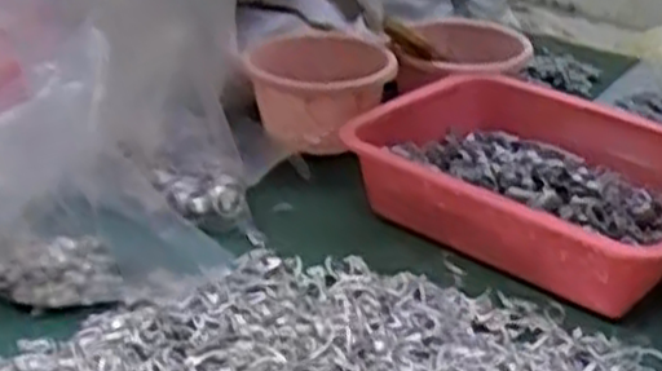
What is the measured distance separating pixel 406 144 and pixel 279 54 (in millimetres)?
173

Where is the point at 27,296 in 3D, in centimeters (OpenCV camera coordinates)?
(-21.5, 7.9, 68.7)

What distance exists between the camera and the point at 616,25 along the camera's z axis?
1955 millimetres

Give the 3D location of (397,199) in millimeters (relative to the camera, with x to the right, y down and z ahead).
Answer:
(53, 11, 770)

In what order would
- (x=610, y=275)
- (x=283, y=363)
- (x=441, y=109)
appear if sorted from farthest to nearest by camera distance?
(x=441, y=109), (x=610, y=275), (x=283, y=363)

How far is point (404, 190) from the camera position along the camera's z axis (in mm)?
766

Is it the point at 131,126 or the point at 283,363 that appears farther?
the point at 131,126

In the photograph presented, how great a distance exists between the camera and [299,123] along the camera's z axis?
900 mm

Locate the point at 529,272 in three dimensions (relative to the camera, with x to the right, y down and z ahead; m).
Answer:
(0.150, 0.066, 0.722)

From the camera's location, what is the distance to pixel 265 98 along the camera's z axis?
86.8cm

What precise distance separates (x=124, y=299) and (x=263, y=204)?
0.18 meters

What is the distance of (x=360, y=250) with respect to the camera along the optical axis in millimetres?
765

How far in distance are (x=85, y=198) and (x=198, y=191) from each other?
0.09 meters

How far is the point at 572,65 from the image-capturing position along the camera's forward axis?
1.09 m

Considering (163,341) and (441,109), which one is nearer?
(163,341)

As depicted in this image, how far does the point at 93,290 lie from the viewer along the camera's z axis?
68.5 cm

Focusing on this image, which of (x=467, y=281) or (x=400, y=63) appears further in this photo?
(x=400, y=63)

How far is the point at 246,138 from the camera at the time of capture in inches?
37.06

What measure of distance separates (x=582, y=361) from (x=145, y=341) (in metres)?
0.29

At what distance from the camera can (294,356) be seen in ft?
2.04

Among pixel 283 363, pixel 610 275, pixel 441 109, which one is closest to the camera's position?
pixel 283 363

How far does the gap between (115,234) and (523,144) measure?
0.36m

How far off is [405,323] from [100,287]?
0.22 meters
